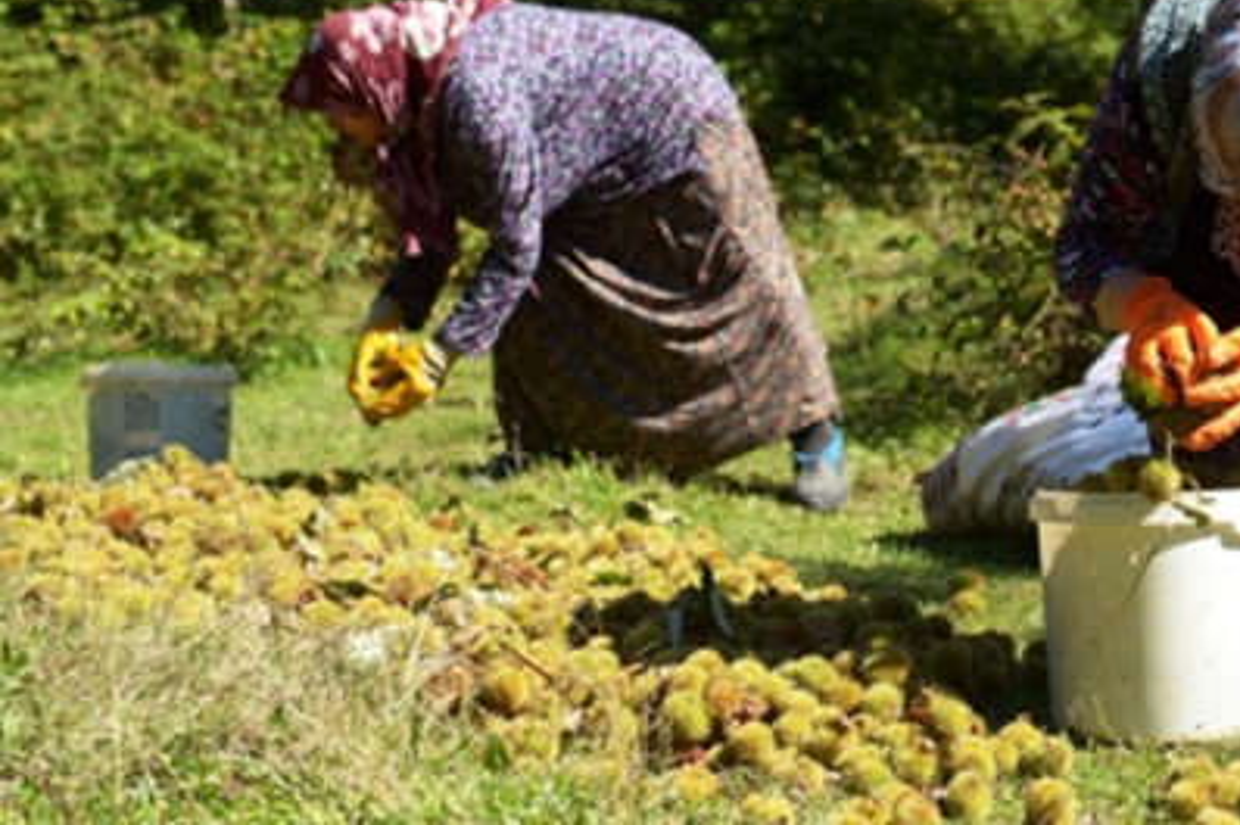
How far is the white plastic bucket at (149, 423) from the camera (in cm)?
610.5
